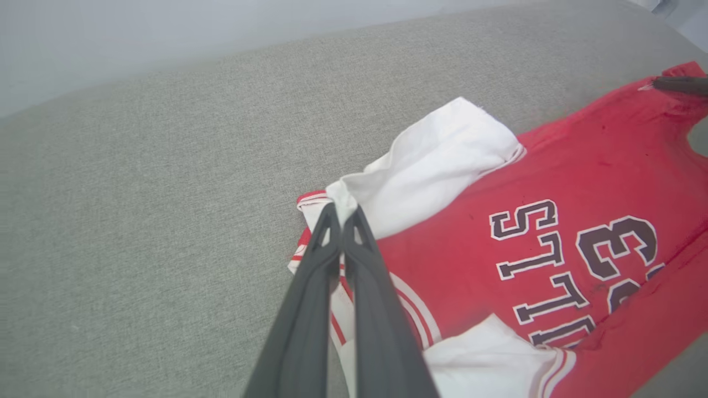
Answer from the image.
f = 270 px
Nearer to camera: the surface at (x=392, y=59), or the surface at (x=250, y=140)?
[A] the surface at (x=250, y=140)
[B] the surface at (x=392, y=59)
[A]

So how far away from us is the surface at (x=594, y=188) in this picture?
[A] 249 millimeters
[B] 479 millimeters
[A]

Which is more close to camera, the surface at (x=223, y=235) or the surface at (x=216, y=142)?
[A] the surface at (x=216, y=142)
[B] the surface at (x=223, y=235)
[B]

